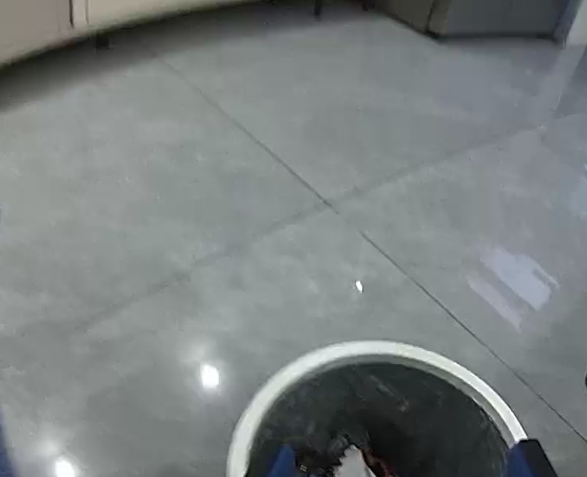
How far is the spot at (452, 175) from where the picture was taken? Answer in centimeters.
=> 105.2 centimeters
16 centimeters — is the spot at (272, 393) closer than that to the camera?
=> nope
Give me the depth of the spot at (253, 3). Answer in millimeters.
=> 1722 millimeters
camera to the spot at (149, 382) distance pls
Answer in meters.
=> 0.637 meters
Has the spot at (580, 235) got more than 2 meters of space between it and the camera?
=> nope
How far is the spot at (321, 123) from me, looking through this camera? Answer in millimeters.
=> 1141 millimeters
